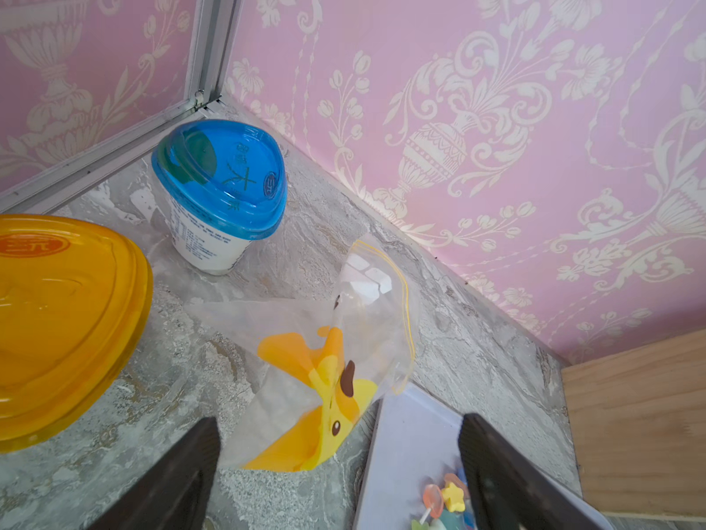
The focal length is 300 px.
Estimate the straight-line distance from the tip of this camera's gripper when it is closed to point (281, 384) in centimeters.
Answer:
19.1

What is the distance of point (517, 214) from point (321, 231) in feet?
0.95

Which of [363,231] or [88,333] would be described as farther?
[363,231]

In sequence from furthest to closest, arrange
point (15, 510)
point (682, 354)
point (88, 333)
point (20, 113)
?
point (682, 354)
point (20, 113)
point (15, 510)
point (88, 333)

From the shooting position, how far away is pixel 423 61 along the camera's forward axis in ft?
1.17

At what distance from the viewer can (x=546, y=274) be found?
19.46 inches

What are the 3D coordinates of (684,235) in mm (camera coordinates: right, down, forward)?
(427, -36, 400)

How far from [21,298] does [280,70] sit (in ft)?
1.30

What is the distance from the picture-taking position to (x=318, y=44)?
14.74 inches

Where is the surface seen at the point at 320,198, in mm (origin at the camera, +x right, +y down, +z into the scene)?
(-47, -88, 418)

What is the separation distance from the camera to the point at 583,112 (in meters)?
0.35

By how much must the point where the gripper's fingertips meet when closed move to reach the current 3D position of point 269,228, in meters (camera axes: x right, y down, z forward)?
(-0.059, -0.075, 0.125)

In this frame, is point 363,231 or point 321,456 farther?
point 363,231

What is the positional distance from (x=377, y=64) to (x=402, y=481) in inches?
17.12

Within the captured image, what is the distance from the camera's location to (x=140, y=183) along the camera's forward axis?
28.4 centimetres

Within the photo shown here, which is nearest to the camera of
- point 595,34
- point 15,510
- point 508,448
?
point 508,448

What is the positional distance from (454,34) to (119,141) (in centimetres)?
40.7

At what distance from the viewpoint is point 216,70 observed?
0.41 meters

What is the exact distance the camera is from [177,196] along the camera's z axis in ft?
0.65

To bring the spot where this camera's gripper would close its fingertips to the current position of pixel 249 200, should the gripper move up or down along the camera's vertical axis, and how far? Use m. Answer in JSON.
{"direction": "up", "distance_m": 0.094}

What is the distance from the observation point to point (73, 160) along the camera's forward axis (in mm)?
302

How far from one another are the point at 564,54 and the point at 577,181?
0.482 ft

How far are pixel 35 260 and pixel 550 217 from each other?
1.717 feet

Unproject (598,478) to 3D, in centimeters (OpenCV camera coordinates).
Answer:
(32.9, 26.9, 41.7)

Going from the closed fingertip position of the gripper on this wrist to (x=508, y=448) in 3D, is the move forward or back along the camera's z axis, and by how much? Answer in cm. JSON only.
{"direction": "back", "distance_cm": 1.7}

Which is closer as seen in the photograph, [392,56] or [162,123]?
[392,56]

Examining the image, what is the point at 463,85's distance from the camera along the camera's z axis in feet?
1.18
